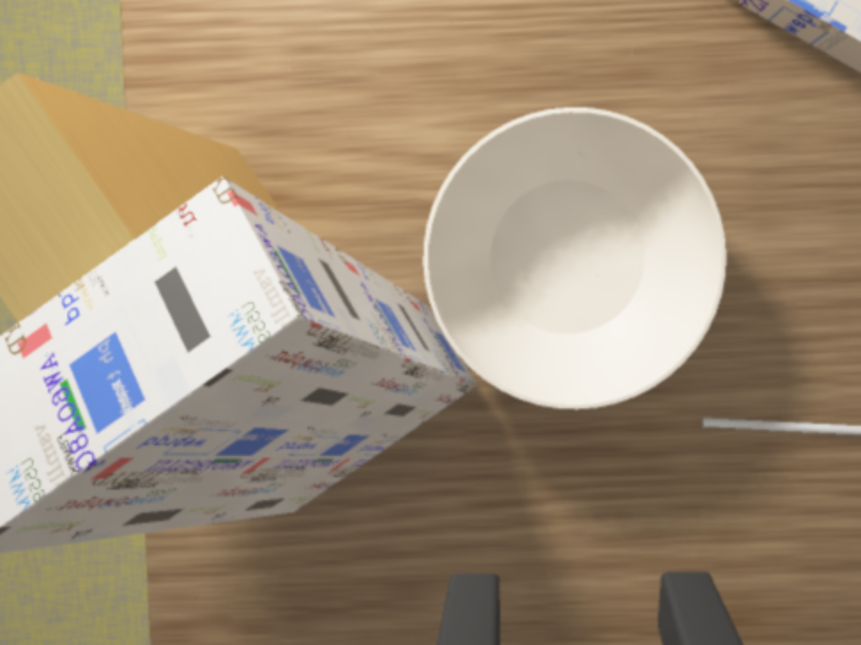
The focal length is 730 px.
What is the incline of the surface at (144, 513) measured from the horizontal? 71°
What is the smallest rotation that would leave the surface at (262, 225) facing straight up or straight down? 90°
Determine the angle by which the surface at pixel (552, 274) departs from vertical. 90°
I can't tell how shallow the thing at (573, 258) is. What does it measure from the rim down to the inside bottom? 1.7 inches
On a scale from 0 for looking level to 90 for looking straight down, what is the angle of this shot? 81°
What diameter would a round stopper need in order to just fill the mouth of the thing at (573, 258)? 5.0 inches
